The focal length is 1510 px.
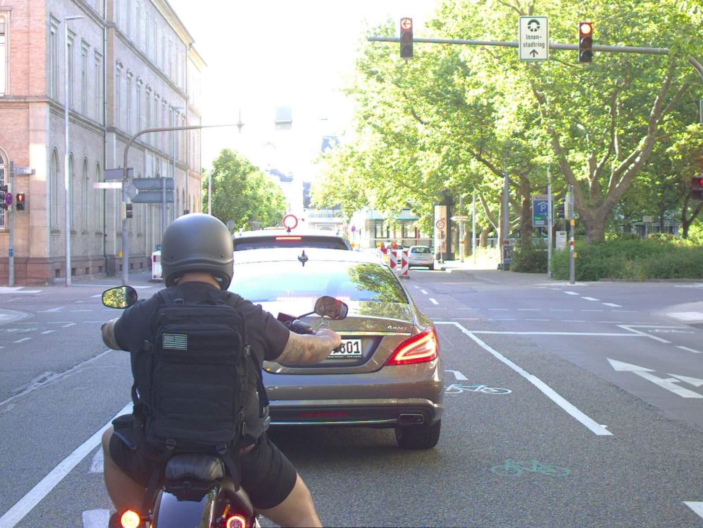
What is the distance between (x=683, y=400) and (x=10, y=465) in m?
7.08

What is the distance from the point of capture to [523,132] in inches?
2325

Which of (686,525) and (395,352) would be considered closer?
(686,525)

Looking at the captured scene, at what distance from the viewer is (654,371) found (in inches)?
703

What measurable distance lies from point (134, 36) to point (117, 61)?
2832mm

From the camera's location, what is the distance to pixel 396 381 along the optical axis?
967 cm

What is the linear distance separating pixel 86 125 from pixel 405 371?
44.7 m

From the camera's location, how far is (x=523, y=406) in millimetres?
13764

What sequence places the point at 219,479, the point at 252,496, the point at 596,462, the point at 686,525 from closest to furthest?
the point at 219,479, the point at 252,496, the point at 686,525, the point at 596,462

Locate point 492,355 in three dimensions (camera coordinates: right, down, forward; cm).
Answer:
(186, 120, 1986)

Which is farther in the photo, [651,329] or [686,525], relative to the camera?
[651,329]

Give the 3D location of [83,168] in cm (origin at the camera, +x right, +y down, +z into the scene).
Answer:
(-870, -306, 4882)

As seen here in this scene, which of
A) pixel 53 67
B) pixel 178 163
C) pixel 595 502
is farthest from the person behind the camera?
pixel 178 163

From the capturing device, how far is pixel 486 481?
31.3 feet

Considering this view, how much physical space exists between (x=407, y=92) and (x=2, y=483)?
227 ft

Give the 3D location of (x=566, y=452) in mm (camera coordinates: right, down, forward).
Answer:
(1555, 1357, 10908)

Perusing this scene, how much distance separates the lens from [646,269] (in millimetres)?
53362

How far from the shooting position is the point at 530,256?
234 ft

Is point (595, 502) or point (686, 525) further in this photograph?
point (595, 502)

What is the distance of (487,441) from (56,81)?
3890 cm

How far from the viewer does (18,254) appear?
48.4 metres

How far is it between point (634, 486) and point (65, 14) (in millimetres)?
42461

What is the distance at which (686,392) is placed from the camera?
610 inches
